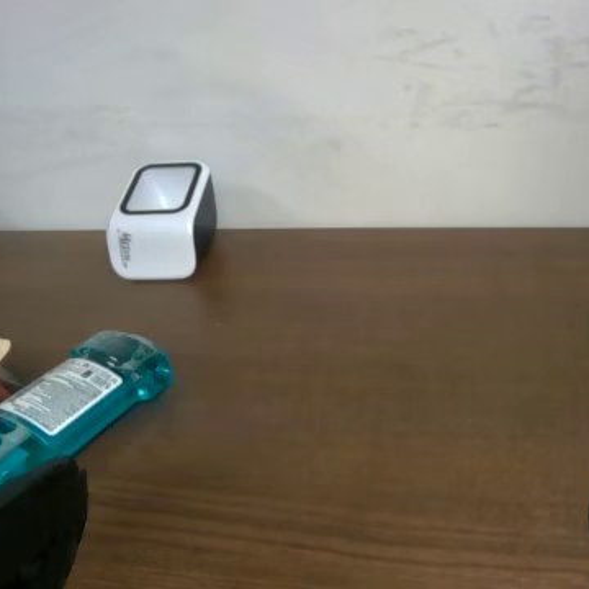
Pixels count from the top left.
> Is the gripper's horizontal pixel coordinate larger or smaller than the blue bottle seen at 40,426's, when x is measured from the right edge of the camera image?
A) smaller
B) larger
A) smaller
> Scanning the photo from its left edge to its right, does the centre come after or before the blue bottle seen at 40,426?
A) after
B) before
A) after
